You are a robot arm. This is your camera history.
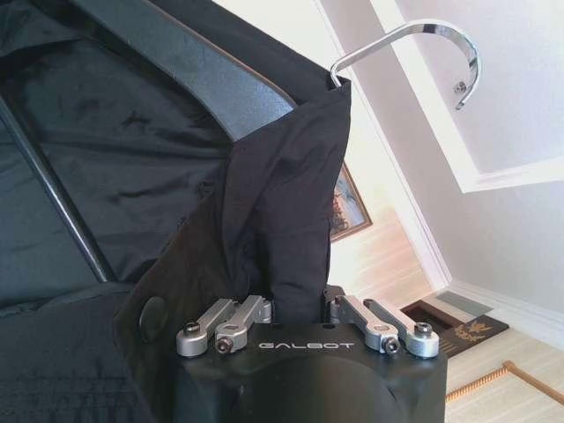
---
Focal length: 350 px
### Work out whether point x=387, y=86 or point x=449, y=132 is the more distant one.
point x=387, y=86

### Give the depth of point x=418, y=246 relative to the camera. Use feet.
12.2

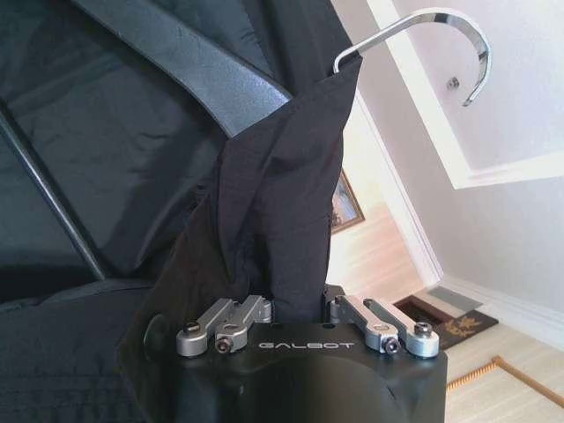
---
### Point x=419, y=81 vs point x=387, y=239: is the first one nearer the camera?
yep

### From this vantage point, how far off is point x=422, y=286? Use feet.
12.3

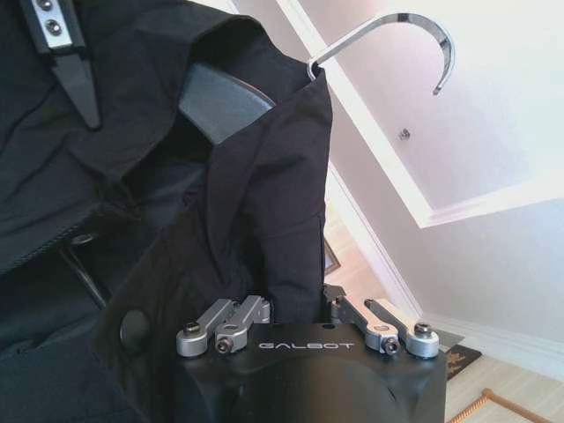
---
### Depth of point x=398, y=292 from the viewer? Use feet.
12.6

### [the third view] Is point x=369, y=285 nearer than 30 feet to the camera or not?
yep

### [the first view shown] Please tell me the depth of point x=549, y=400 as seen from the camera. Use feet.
5.9

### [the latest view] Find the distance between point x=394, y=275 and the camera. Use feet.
12.6

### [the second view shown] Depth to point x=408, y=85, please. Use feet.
9.1

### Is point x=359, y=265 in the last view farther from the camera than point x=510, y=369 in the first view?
yep

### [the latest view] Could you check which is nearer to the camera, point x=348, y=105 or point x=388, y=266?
point x=348, y=105

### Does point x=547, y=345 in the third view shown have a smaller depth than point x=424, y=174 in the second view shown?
yep

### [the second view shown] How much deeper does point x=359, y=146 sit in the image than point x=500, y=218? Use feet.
4.3

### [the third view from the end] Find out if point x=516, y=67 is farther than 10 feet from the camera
nope

